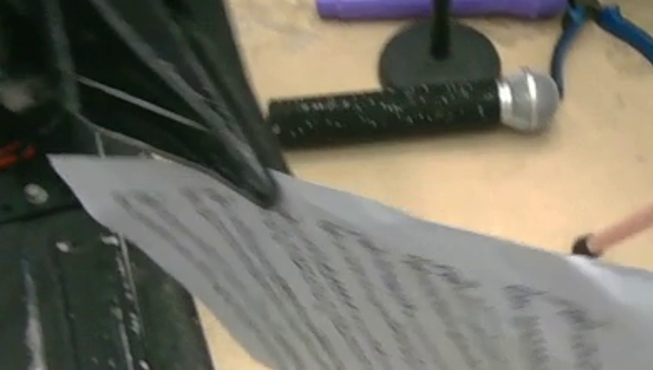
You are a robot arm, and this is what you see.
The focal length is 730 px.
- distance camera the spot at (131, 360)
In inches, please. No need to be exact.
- Looks like 20 in.
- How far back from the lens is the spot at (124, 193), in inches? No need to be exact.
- Approximately 13 in.
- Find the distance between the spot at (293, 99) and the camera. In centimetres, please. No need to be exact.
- Looks like 61 cm.
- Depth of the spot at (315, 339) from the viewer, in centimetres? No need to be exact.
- Roughly 34 cm from the viewpoint.
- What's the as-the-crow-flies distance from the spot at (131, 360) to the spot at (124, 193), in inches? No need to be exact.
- Around 9 in, point to point.
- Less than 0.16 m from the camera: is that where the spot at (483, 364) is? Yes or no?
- No
